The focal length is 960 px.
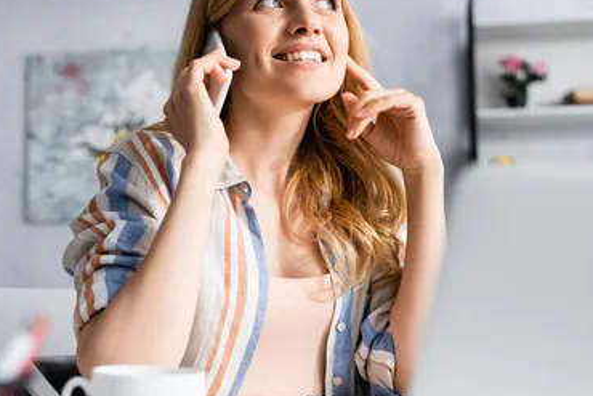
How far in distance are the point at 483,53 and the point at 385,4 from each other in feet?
1.32

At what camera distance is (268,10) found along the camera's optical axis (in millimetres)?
1401

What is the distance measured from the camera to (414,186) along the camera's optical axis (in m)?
1.38

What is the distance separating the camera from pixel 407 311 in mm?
1324

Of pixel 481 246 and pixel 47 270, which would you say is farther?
pixel 47 270

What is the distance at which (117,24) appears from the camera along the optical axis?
369 cm

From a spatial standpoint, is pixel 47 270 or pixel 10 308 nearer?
pixel 10 308

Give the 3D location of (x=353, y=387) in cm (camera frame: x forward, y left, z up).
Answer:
(135, -8, -27)

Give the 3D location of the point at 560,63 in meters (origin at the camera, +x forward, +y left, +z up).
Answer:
(3.45, -0.93, 0.47)

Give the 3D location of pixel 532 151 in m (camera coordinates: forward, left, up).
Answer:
(3.49, -0.84, 0.17)

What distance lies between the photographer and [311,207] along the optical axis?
1445 millimetres

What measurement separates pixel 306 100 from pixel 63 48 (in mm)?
2531

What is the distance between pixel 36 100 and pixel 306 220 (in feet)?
8.20

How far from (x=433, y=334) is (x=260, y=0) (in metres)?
1.06

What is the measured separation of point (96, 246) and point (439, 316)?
2.87 feet

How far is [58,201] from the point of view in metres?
3.64

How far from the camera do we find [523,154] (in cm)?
351

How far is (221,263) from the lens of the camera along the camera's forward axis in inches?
51.9

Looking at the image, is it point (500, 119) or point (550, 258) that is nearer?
point (550, 258)

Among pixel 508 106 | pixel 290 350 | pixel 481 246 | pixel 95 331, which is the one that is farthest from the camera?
pixel 508 106

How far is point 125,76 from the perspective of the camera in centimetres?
365

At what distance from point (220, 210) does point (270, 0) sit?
1.05 feet

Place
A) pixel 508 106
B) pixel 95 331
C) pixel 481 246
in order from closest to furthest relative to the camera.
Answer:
pixel 481 246 < pixel 95 331 < pixel 508 106
